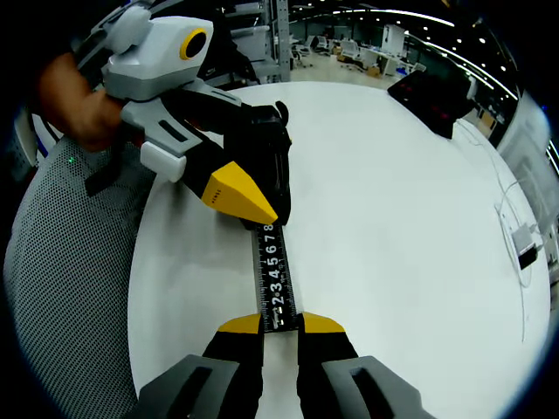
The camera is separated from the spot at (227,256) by 0.151 m.
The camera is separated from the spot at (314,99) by 0.299 m.
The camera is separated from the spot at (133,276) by 0.138 m.
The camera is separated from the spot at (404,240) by 0.150 m.
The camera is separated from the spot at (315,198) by 0.176 m.
